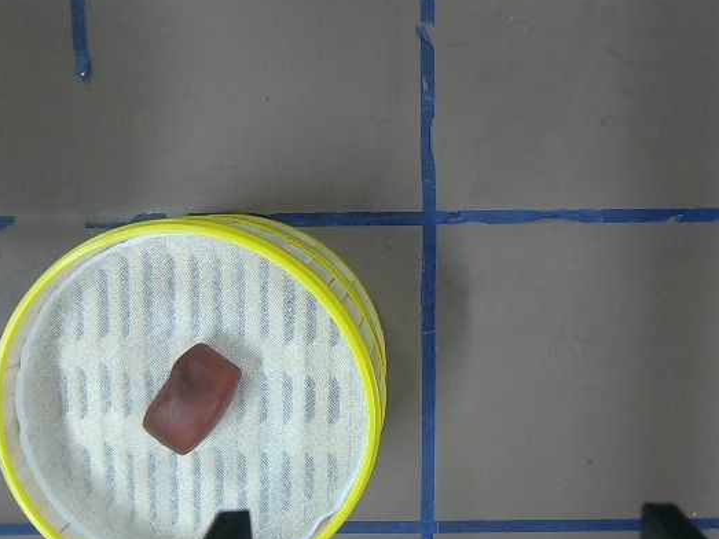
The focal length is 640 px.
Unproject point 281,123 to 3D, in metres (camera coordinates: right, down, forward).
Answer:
(-0.055, -0.103, 0.458)

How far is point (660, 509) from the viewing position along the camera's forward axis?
5.27 inches

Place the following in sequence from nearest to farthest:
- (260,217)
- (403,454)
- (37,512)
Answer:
1. (37,512)
2. (260,217)
3. (403,454)

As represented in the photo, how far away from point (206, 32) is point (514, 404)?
1.135ft

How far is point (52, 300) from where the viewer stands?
0.378 metres

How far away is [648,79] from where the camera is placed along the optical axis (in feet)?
1.442

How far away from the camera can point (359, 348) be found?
1.140 ft

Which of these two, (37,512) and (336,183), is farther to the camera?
(336,183)

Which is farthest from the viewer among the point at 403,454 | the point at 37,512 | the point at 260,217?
the point at 403,454

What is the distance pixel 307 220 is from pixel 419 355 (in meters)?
0.129

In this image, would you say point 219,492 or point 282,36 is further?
point 282,36

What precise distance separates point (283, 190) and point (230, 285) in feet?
0.339

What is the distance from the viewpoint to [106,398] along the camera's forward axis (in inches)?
15.69

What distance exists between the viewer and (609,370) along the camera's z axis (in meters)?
0.464

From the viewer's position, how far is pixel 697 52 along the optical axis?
43.6 cm

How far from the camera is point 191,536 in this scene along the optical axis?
15.95 inches

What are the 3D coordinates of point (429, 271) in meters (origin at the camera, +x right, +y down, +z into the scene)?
(0.051, 0.002, 0.464)

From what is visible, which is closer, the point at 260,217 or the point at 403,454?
the point at 260,217

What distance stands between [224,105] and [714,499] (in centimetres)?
46.8

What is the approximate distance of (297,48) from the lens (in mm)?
451

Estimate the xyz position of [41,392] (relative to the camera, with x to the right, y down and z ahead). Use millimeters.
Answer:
(-190, 74, 391)

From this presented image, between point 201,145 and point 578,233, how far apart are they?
0.276m

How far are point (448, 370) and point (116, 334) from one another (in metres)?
0.229
